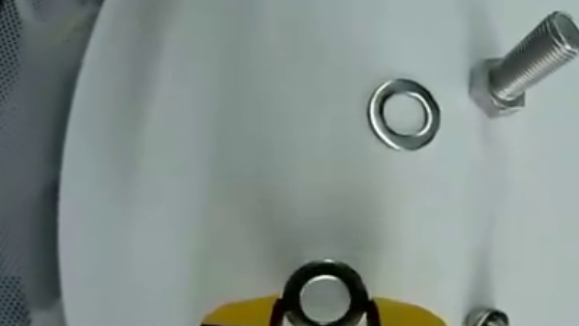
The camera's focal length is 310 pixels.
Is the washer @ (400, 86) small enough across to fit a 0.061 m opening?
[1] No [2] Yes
2
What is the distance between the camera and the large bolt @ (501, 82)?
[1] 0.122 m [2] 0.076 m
1
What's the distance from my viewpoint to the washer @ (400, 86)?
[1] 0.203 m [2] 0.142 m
2
